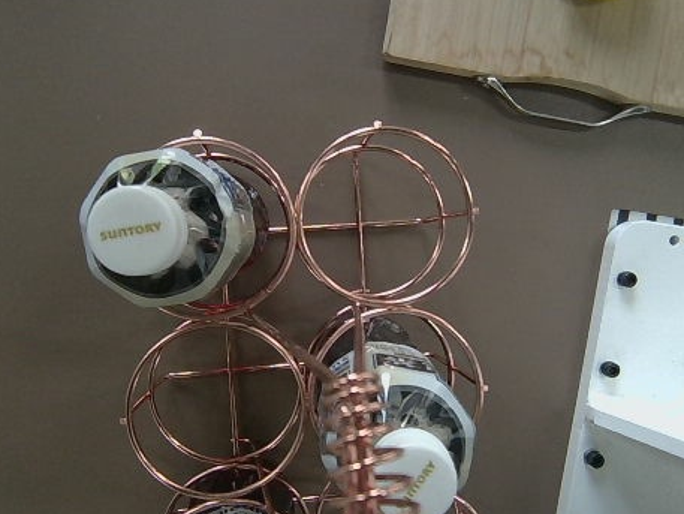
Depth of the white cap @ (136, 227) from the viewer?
24 centimeters.

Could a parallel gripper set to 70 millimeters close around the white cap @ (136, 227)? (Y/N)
Y.

